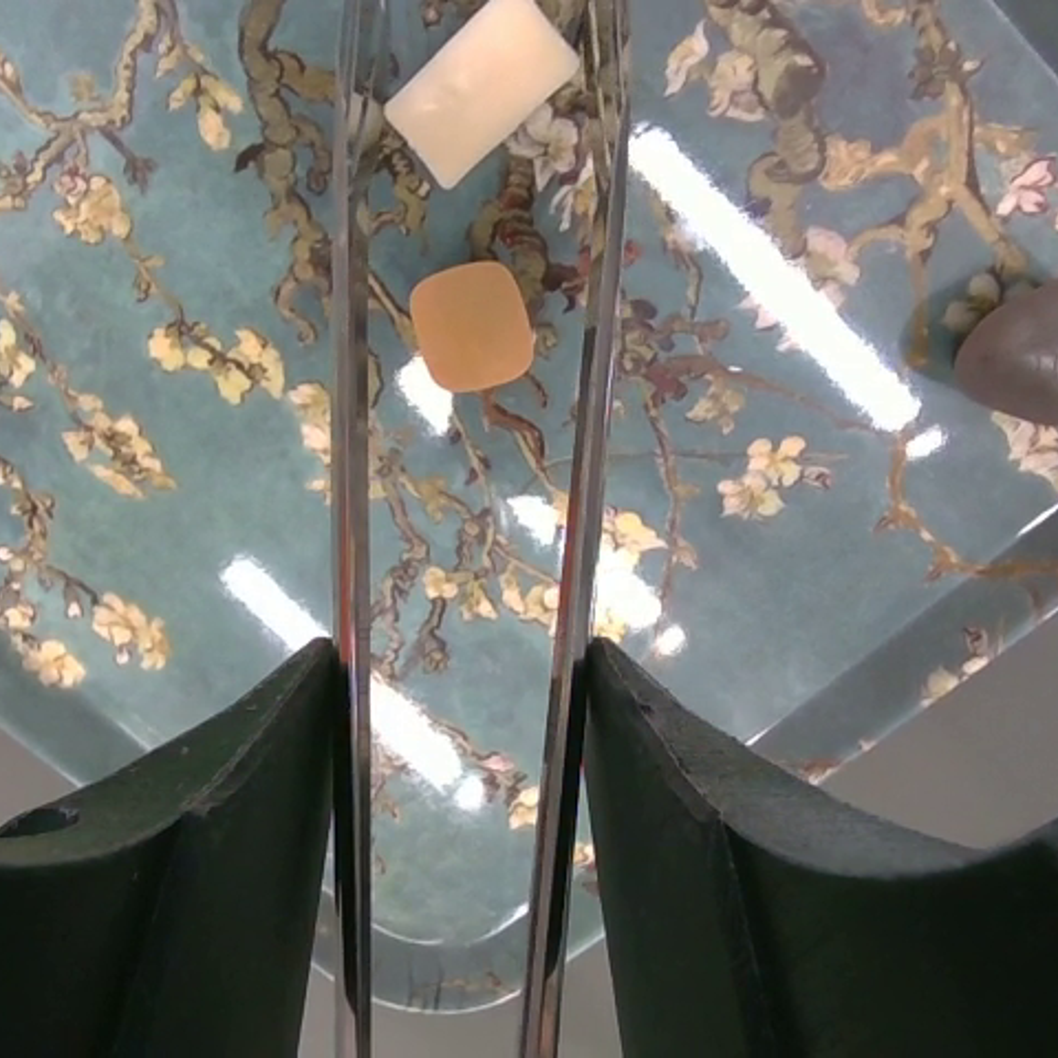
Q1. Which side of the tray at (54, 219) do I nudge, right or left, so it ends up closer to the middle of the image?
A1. left

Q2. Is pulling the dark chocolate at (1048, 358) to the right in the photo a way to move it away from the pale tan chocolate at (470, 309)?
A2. yes

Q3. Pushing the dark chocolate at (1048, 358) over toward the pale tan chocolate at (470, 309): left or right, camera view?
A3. left

